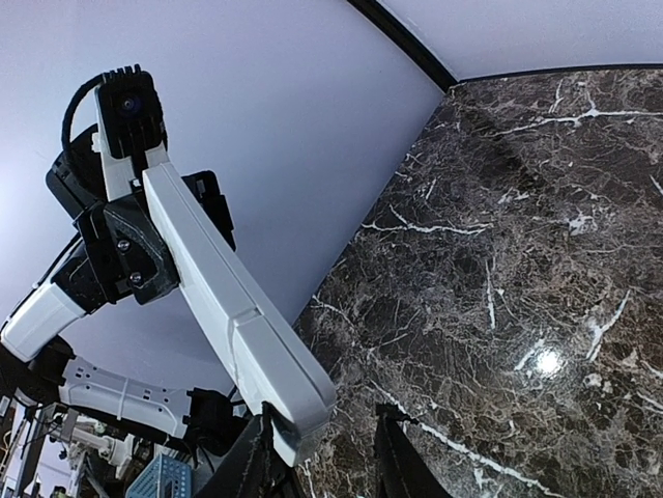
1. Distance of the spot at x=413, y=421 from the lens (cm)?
34.3 cm.
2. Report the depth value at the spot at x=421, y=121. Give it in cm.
The depth is 69.7 cm.
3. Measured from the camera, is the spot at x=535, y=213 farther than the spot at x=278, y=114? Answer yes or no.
No
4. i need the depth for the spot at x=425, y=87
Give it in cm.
The spot at x=425, y=87 sits about 68.1 cm away.
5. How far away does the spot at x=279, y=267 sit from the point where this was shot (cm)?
I'd say 67.9 cm.
